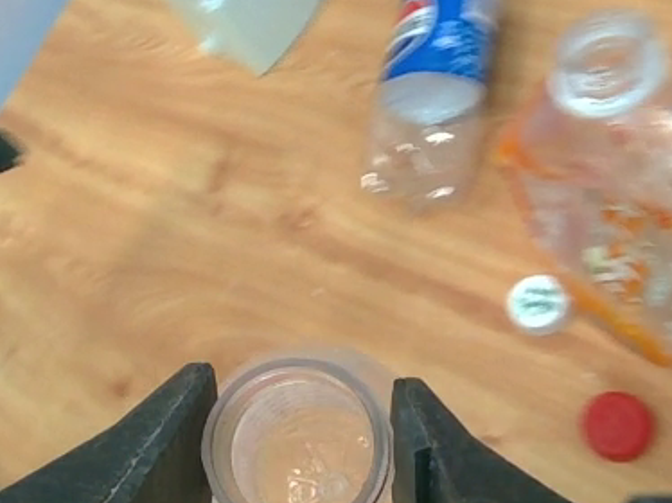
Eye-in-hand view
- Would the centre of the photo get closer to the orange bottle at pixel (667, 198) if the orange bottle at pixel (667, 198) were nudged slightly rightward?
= no
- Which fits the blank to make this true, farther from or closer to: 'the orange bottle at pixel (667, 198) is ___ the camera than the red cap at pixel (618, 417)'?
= closer to
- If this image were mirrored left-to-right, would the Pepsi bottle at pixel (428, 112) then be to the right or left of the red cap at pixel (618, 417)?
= right
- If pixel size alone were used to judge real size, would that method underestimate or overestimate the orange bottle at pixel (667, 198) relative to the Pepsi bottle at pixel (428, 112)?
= overestimate
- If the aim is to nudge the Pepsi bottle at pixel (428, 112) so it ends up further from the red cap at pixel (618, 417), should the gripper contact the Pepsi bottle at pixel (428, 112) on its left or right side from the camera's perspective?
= right
